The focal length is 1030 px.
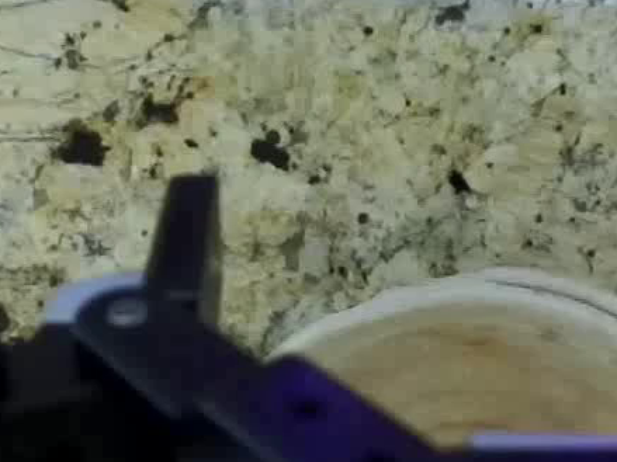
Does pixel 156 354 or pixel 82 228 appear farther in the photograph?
pixel 82 228

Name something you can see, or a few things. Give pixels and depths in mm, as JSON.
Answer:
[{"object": "bowl", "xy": [516, 370], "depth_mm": 402}]

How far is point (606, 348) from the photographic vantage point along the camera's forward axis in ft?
1.151

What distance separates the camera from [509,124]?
414mm

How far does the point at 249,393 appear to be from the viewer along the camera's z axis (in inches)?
3.77

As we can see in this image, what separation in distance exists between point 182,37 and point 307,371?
33.9 cm

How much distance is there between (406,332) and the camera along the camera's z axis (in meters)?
0.373

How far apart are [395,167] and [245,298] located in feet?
0.273

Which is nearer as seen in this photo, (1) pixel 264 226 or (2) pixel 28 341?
(2) pixel 28 341

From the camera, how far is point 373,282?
0.429 metres

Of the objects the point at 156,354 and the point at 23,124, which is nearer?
the point at 156,354

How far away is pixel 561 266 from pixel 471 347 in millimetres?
59

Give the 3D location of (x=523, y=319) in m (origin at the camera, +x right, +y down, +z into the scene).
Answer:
(0.074, 0.030, 0.359)

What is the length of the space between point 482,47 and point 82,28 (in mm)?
166

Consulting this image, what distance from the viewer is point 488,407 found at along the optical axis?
0.414m

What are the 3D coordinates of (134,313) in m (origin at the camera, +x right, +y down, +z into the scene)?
(-0.019, 0.009, 0.116)

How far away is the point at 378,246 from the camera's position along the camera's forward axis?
0.426m

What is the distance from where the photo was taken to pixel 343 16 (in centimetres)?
41.5
